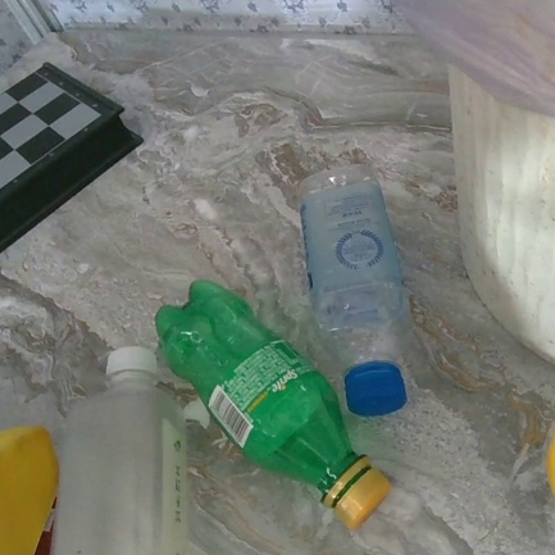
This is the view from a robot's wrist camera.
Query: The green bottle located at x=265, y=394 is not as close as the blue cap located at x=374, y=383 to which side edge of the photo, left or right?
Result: right
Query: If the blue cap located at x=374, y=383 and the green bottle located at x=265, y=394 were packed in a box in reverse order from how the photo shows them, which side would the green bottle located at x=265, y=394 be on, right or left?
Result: right
